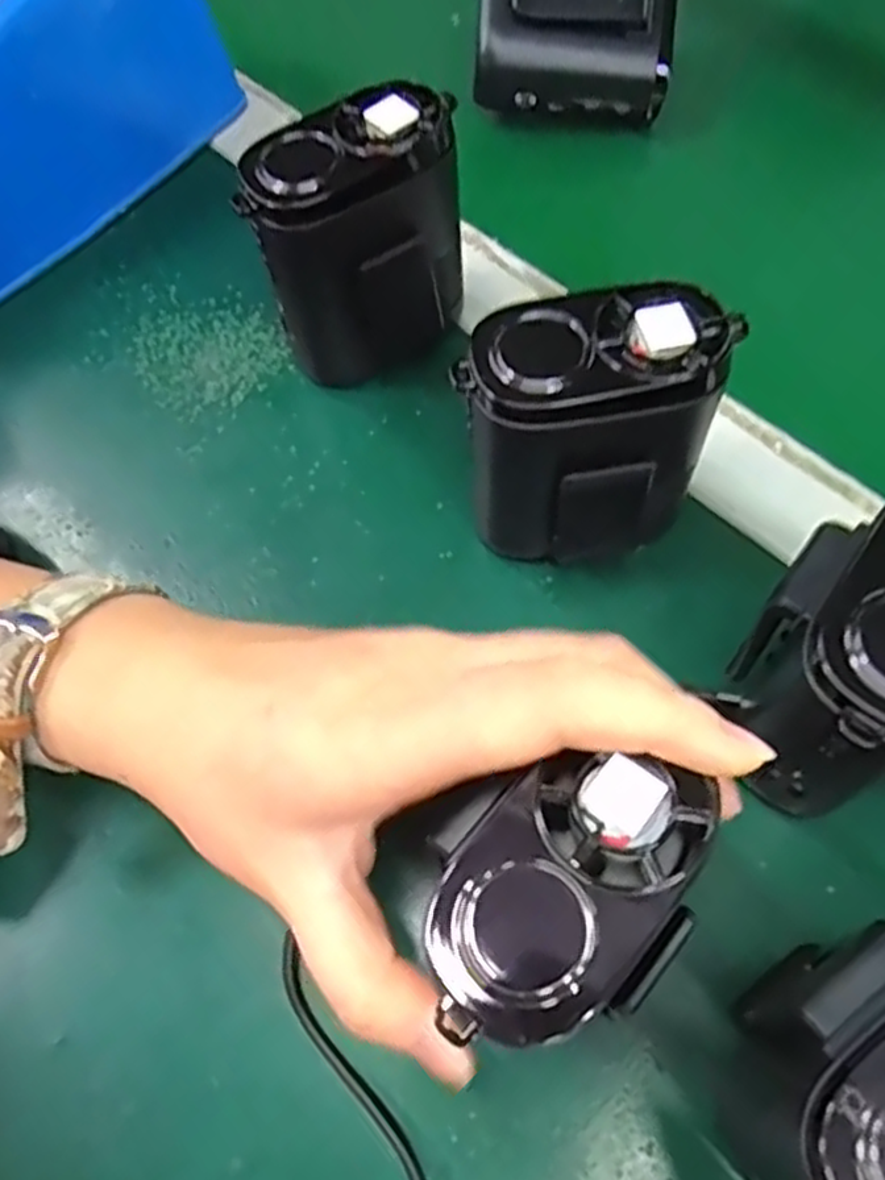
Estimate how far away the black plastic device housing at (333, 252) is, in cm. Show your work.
Endpoints: (350, 94), (350, 388)
Actual span ~ 10.0 cm
Span in the image = 388 - 94 = 294 px
Focal length ~ 860 px
Depth = focal length * actual span / span in the image = 860 * 10.0 / 294 = 29.3 cm
